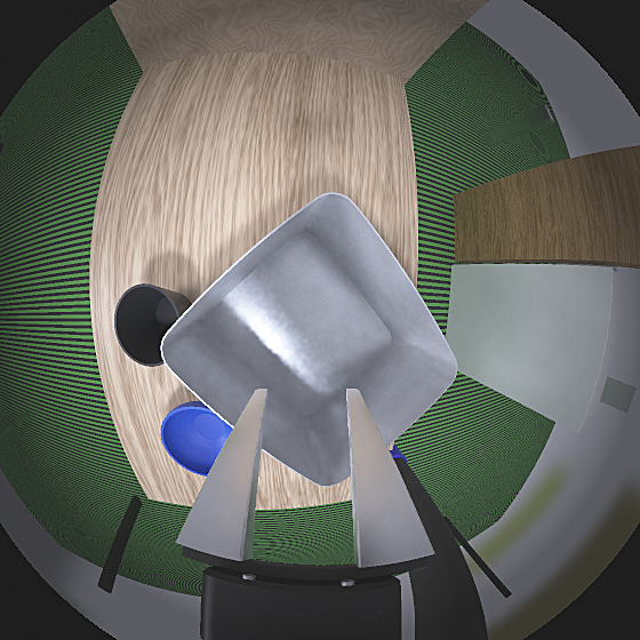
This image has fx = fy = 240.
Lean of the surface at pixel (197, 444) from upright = 56 deg
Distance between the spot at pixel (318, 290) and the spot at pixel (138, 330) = 0.25m
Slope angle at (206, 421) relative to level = 0 deg
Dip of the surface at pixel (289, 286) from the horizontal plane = 0 deg
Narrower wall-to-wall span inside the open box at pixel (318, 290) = 0.19m
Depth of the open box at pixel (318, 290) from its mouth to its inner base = 0.15m
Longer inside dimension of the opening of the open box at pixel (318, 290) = 0.22m
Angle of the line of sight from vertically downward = 15 deg
